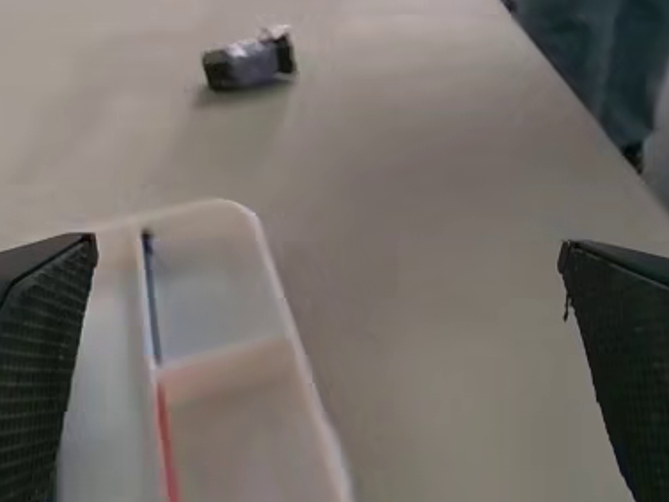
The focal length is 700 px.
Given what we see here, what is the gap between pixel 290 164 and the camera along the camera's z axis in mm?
274

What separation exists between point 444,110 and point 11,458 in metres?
0.257

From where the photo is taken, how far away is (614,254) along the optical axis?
9.4cm

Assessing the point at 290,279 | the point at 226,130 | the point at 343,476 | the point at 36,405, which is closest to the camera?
the point at 36,405

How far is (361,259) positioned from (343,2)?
206 millimetres

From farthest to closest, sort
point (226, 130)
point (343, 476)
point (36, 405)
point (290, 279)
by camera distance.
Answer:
1. point (226, 130)
2. point (290, 279)
3. point (343, 476)
4. point (36, 405)

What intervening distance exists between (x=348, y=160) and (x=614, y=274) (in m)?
0.191

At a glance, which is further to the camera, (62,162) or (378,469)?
(62,162)

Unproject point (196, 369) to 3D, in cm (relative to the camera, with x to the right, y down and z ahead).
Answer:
(-3.8, 3.2, 19.1)

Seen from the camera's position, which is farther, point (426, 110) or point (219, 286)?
point (426, 110)

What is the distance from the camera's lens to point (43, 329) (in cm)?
7.8

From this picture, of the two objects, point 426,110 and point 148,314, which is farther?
point 426,110

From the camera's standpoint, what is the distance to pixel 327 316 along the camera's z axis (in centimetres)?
21.3

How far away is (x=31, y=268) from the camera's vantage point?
79mm

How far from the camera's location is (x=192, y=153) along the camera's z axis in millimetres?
281

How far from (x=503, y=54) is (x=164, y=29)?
0.174 meters

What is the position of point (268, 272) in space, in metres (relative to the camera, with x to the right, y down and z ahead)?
(-0.021, 0.007, 0.220)

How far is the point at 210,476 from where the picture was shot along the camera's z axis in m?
0.171

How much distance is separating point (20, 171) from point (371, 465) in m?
0.186

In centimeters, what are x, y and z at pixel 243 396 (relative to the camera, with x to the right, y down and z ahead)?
(-2.4, 3.9, 18.8)

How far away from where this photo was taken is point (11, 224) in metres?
0.247

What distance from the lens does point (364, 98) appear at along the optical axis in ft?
1.014

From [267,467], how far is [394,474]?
0.102ft
